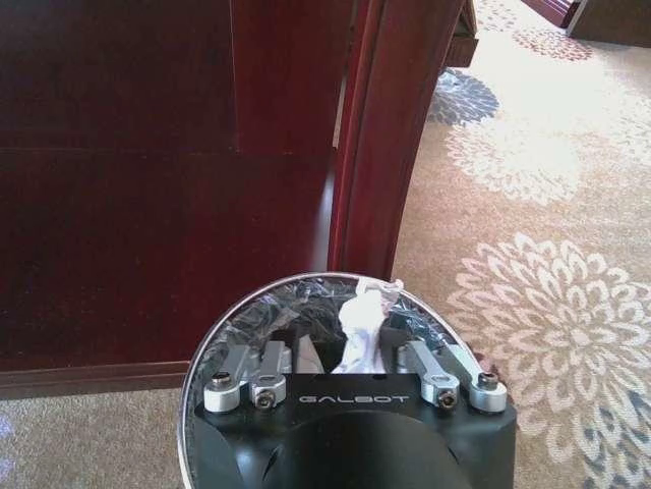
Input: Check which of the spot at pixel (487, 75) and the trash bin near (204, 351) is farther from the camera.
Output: the spot at pixel (487, 75)
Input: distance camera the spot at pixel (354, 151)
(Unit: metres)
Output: 0.362 m
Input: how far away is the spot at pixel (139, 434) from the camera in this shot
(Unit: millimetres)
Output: 499 mm
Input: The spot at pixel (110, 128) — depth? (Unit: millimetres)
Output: 699 mm
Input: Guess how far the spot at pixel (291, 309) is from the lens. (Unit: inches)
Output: 13.9 in
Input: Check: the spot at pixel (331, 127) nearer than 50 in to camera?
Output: yep
